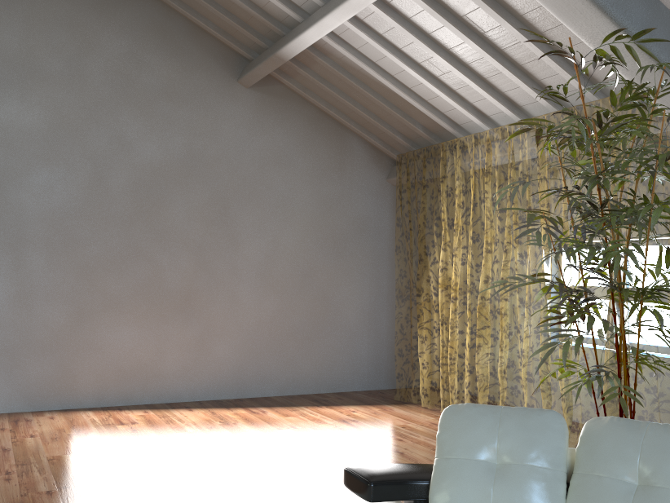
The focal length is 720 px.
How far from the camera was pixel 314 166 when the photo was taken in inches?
308

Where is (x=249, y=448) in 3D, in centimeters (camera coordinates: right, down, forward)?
(-62, 143, 529)

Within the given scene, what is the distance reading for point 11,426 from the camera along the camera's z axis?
5.93m

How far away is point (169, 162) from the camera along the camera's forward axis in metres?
7.16

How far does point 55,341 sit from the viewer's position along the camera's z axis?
6.68 m

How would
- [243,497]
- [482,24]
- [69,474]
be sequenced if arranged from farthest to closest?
[482,24] → [69,474] → [243,497]

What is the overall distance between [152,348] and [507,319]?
1551cm

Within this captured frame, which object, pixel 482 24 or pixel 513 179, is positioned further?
pixel 513 179

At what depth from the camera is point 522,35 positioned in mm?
4963

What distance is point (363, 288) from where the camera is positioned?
8.05 m

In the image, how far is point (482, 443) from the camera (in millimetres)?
2623

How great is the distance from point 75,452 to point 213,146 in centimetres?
337

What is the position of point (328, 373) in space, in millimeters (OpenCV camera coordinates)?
(-73, 1320, 7846)

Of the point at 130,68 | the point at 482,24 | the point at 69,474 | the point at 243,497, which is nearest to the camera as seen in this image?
the point at 243,497

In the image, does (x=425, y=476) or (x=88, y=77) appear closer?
(x=425, y=476)

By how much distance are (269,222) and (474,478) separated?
17.3 ft

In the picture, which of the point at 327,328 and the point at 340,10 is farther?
the point at 327,328

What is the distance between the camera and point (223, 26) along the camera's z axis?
23.2ft

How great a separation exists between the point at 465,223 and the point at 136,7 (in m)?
11.2

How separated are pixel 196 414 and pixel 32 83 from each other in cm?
335

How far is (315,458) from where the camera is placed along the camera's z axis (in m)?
5.03

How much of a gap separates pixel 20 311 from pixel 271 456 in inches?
116

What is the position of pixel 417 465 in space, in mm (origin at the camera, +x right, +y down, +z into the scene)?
(331, 851, 2890)
